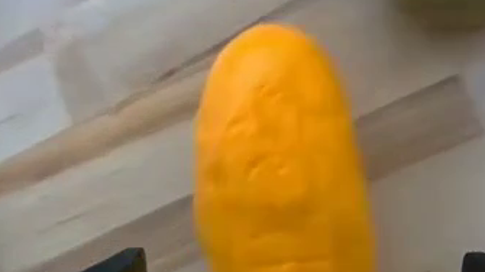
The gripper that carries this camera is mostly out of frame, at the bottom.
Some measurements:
How much left-right adjustment before the fingers are lined up with the elongated yellow-orange fruit at (280, 178)? Use cm.
Left 0.6 centimeters
Looking at the wrist camera feed, what's the up/down separation between the elongated yellow-orange fruit at (280, 178) and the gripper's pointing line? Use cm.
Up 1.9 centimeters
Can you tell how far the elongated yellow-orange fruit at (280, 178) is from the camera?
A: 5.6 centimeters
B: 44.3 centimeters
C: 11.1 centimeters
D: 22.2 centimeters
C
